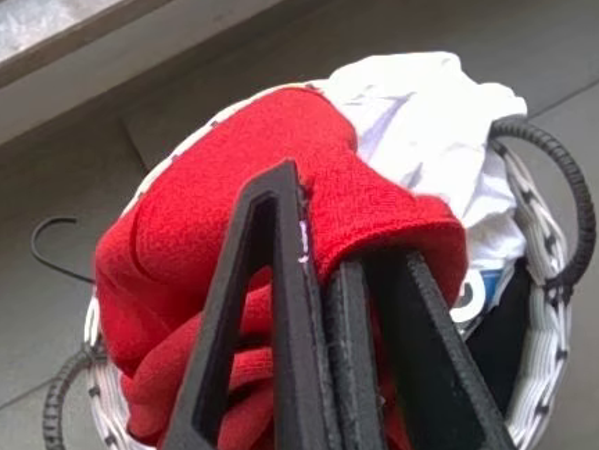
**Compute the norm of the vector from the basket at (547, 385) to the point at (28, 181). (Unit: millimeters)**
640 mm

**What's the length of the vector from the point at (258, 40) to the point at (174, 61), in millimeters?**
120 mm

**Give me the range from the camera to the basket at (547, 385). (Unit: millimeters)**
704 mm

**Please compute the straight-line distance between the point at (479, 102) and the point at (420, 82). (Unit: millimeters)**
47 mm

**distance camera the point at (420, 82)
(Unit: millimeters)**
724 mm

